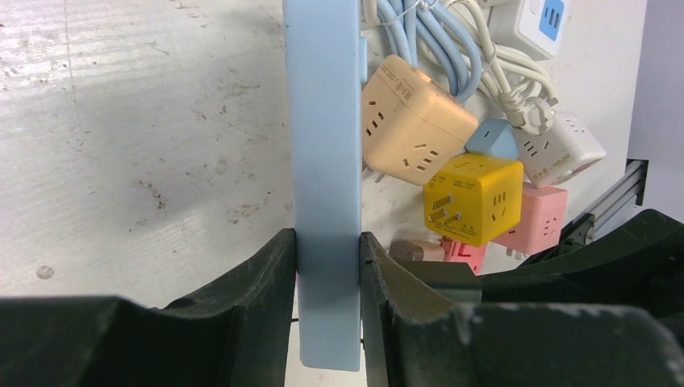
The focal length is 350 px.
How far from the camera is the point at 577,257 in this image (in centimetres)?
17.5

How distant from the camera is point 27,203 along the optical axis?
0.161 metres

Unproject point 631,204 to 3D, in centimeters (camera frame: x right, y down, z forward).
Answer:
(55.8, 1.2, 65.9)

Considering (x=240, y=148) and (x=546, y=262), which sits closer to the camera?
(x=546, y=262)

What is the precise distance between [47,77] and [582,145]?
393 millimetres

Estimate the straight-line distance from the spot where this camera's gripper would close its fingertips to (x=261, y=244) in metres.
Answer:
0.098

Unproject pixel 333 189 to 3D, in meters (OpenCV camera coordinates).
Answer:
(-0.002, -0.003, 0.133)

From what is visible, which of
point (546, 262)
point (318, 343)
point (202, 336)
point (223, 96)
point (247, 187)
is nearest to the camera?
point (202, 336)

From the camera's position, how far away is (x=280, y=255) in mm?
111

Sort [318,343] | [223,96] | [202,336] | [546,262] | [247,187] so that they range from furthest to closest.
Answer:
[247,187], [223,96], [546,262], [318,343], [202,336]

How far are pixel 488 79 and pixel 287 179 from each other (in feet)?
0.638

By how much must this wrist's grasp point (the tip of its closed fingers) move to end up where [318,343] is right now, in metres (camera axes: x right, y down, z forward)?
(-0.004, 0.046, 0.000)

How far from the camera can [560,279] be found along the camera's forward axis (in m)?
0.167

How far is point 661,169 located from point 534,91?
482 millimetres

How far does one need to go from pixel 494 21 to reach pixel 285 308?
0.309 m

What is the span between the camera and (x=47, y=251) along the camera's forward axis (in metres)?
0.169

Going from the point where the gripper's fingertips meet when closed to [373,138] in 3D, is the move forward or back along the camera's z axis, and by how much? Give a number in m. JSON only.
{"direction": "forward", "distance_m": 0.060}

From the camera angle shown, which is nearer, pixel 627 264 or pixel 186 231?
pixel 627 264

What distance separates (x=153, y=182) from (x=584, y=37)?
0.494 meters

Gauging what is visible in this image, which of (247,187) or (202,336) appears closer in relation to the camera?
(202,336)

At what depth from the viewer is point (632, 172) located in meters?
0.631

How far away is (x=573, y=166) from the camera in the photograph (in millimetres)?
325

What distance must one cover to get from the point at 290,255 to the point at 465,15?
269mm

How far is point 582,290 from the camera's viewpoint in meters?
0.169

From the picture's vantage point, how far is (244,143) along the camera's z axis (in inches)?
8.36

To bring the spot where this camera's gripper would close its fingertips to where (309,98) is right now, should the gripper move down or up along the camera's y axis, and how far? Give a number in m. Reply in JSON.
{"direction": "up", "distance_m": 0.052}

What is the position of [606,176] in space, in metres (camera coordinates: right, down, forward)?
(0.432, -0.035, 0.558)
